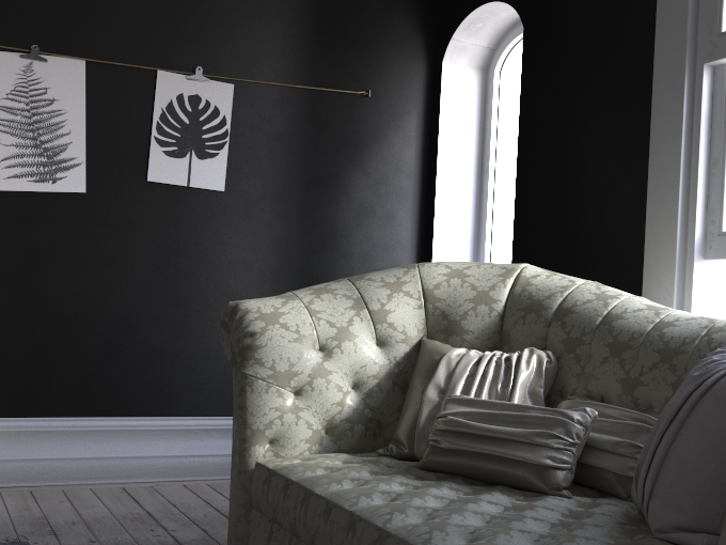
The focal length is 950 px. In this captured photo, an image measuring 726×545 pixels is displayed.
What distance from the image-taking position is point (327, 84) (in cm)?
533

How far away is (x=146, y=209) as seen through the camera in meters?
4.90

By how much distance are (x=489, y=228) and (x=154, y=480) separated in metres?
2.34

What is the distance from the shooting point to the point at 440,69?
5.55 meters

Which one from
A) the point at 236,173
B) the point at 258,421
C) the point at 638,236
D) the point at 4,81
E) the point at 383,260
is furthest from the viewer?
the point at 383,260

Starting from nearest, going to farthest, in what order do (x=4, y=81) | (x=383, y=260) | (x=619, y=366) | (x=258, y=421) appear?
(x=619, y=366), (x=258, y=421), (x=4, y=81), (x=383, y=260)

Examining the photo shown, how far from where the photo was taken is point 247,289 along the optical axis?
5.11m

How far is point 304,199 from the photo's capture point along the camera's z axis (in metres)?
5.26

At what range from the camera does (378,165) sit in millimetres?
5449

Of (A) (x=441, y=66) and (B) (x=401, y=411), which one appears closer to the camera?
(B) (x=401, y=411)

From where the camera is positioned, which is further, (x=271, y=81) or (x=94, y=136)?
(x=271, y=81)

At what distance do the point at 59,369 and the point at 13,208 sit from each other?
80 cm

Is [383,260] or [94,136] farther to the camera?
[383,260]

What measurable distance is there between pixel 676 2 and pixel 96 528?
3057 millimetres

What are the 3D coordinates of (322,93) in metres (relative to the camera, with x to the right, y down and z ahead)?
(-0.22, -0.99, 5.31)

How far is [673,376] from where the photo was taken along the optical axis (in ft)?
8.82

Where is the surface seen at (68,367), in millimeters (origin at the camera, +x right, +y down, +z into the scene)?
(-1446, 467, 4727)

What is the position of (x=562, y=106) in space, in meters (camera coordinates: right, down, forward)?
(0.94, -0.78, 4.43)

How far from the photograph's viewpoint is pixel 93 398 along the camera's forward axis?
4772 millimetres

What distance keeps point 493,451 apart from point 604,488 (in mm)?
321

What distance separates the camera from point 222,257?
5.06 meters

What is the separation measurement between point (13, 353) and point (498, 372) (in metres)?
2.62

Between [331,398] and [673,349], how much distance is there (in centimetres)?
116
